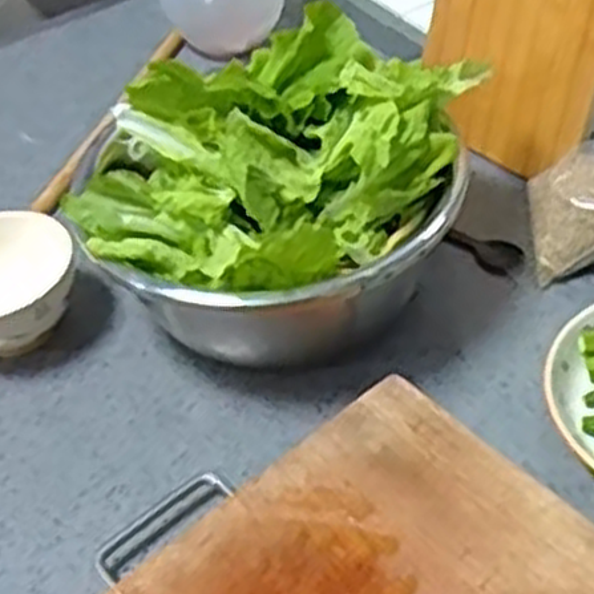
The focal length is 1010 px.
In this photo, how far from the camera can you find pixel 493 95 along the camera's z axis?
0.812 m

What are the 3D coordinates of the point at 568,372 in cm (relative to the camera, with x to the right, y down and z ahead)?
(17.6, 4.9, 65.7)

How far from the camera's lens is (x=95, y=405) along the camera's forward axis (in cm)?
70.5

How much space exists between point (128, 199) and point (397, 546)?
287 millimetres

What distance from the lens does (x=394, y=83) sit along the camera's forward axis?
65.7 centimetres

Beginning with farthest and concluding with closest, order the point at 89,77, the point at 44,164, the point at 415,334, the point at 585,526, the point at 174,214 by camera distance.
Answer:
the point at 89,77 → the point at 44,164 → the point at 415,334 → the point at 174,214 → the point at 585,526

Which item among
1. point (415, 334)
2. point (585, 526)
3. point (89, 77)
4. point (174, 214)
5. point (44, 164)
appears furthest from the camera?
point (89, 77)

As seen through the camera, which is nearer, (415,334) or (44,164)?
(415,334)

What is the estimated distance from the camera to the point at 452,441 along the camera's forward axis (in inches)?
24.40

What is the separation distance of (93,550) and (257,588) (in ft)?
0.379

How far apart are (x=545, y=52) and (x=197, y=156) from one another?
30.4cm

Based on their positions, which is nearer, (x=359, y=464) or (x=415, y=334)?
(x=359, y=464)

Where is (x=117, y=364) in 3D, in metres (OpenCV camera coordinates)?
(-0.128, 0.048, 0.730)

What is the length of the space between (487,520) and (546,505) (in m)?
0.036

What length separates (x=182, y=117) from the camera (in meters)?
0.655

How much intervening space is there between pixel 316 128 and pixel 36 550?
12.65 inches

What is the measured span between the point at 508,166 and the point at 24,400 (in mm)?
416

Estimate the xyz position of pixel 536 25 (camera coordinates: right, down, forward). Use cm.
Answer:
(18.6, -21.0, 76.9)

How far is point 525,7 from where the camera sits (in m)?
0.771

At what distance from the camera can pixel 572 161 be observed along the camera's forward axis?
29.88 inches

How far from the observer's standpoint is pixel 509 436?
658 millimetres

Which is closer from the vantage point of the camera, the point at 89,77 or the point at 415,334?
the point at 415,334

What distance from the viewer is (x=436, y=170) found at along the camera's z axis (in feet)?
2.152
